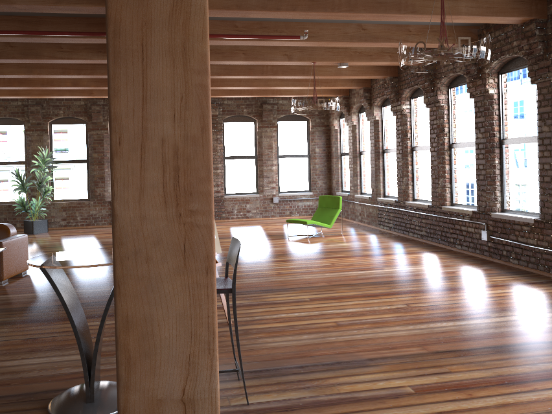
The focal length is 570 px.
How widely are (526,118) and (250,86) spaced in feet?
19.6

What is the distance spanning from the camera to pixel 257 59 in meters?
9.02

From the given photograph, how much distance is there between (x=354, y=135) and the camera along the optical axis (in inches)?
549

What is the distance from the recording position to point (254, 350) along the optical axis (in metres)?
4.62

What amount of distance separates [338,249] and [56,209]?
26.8 feet

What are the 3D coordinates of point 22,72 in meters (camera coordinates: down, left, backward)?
(-2.30, 4.34, -9.69)

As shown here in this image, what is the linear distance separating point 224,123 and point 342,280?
910 cm

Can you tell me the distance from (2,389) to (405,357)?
111 inches

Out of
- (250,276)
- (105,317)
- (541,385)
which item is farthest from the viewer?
(250,276)

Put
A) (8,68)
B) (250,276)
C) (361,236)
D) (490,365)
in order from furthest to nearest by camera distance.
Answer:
1. (361,236)
2. (8,68)
3. (250,276)
4. (490,365)

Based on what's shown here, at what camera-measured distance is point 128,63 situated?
1.62 metres

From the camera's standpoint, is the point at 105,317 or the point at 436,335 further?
the point at 436,335

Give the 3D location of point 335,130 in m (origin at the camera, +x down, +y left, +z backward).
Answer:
(-2.06, -1.62, -15.40)

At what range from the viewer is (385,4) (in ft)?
20.8

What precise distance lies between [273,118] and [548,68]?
30.6 feet

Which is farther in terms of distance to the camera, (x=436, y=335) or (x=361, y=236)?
(x=361, y=236)

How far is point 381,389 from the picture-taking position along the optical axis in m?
3.77

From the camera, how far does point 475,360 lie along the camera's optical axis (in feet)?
13.9

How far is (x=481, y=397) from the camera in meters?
3.59

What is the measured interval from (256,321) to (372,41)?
14.4ft

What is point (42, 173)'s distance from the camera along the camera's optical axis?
14.4 m

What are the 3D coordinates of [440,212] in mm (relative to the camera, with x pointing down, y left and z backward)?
(85, -2799, -9771)

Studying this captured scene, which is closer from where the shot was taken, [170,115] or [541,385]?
[170,115]
